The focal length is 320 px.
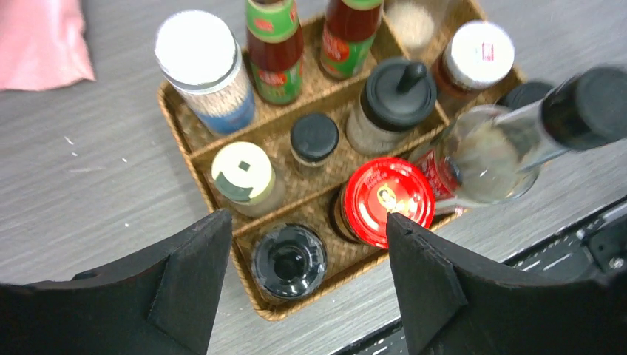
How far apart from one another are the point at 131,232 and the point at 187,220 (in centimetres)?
6.1

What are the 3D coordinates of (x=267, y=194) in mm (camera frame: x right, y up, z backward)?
(-39, -13, -271)

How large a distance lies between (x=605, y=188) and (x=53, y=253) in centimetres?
64.0

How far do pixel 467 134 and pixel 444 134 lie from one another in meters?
0.023

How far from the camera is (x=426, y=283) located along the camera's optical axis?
97 mm

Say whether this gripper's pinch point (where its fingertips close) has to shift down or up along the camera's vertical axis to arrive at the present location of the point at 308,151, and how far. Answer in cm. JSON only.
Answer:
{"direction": "up", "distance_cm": 4.0}

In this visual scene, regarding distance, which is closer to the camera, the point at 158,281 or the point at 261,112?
the point at 158,281

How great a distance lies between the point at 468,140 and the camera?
0.190 m

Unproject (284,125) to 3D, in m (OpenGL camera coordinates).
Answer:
(-0.032, 0.059, -0.348)

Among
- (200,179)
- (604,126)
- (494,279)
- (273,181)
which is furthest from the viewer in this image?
(200,179)

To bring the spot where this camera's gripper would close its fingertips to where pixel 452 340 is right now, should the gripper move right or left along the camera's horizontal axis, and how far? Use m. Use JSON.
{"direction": "right", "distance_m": 0.037}

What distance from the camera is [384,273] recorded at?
35.5cm

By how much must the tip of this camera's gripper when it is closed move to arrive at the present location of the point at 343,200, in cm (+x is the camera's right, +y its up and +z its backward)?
(2.5, 0.2, -8.9)

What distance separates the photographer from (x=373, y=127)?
294 millimetres

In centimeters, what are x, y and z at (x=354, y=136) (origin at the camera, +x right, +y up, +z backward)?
(4.5, 4.7, -34.7)

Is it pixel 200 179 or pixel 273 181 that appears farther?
pixel 200 179

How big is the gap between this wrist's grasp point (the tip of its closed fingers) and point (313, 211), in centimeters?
21.1

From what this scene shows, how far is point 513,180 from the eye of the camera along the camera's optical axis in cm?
17.6

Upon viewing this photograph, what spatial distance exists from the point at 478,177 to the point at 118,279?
0.183 m

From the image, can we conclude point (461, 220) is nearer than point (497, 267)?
No

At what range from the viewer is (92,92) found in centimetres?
36.9

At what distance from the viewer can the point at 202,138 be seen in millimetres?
367

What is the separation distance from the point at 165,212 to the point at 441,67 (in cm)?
32.9

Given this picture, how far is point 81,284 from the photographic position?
0.206 ft

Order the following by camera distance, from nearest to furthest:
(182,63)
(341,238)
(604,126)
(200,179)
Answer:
(604,126)
(182,63)
(200,179)
(341,238)

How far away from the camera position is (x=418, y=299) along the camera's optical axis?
0.104m
